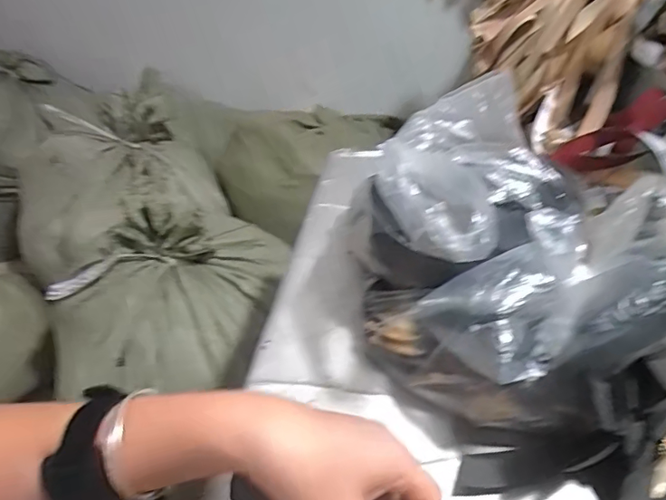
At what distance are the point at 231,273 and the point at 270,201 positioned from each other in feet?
1.37

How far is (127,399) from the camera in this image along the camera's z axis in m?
0.30

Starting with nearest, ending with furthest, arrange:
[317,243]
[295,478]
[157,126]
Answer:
[295,478], [317,243], [157,126]

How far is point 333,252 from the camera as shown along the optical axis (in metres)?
0.54

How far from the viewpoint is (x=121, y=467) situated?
283mm

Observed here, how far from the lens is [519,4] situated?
79.8 centimetres

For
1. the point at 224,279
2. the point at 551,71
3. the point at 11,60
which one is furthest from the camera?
the point at 11,60

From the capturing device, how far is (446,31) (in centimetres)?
152.4

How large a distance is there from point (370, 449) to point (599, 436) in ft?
0.56

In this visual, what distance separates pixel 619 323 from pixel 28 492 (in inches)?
14.20

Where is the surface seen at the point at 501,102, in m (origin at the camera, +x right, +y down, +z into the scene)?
(0.166, -0.144, 0.489)

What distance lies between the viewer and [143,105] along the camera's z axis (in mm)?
1225

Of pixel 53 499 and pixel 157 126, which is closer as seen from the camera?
pixel 53 499

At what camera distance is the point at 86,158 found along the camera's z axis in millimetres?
1256

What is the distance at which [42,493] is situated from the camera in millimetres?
293

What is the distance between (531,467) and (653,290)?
0.512 ft

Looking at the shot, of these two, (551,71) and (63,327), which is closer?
(551,71)

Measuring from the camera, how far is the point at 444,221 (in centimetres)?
30.6

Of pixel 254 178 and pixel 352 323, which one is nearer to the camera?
pixel 352 323

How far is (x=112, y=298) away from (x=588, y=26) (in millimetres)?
841

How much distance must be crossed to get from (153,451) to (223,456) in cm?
3.9

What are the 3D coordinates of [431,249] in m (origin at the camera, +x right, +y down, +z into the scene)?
(0.061, 0.000, 0.311)

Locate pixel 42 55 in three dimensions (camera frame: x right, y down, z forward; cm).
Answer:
(-107.9, -72.5, 197.6)
